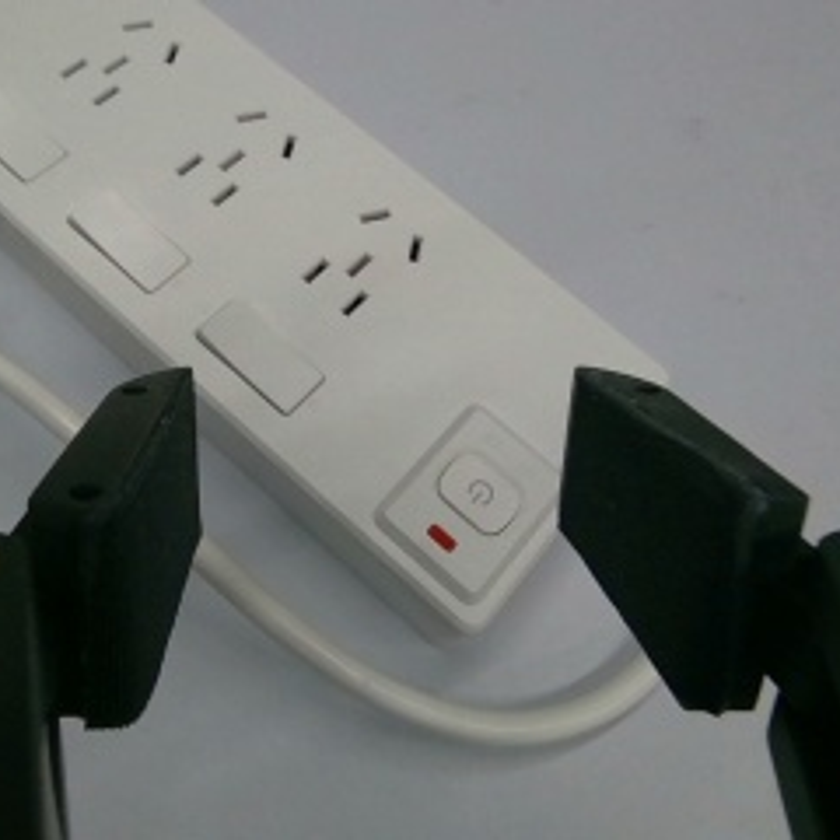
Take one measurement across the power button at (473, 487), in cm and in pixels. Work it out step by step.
Real size ≈ 1.8 cm
Opposite edges: (449, 463), (509, 523)
Size in pixels = √((509 - 449)² + (523 - 463)²) = 85 px
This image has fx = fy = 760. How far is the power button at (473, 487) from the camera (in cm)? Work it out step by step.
Distance = focal length × real size / size in pixels = 760 × 1.8 / 85 = 16.1 cm
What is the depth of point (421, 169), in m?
0.233
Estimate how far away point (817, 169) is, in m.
0.253
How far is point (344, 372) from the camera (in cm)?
17.8
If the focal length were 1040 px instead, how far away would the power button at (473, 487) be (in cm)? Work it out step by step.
Distance = focal length × real size / size in pixels = 1040 × 1.8 / 85 = 22.0 cm
